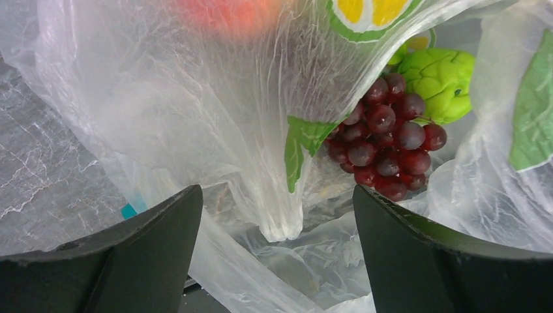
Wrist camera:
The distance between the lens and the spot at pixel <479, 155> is 14.8cm.
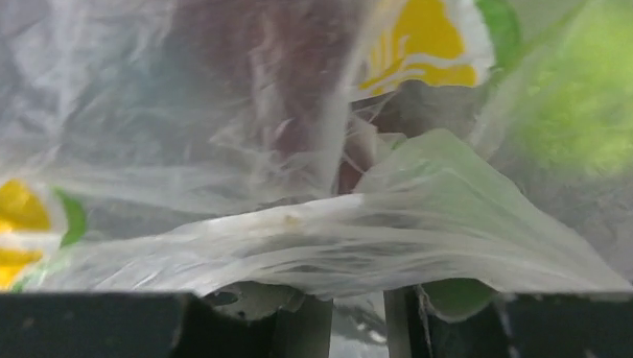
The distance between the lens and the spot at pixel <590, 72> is 15.5cm.
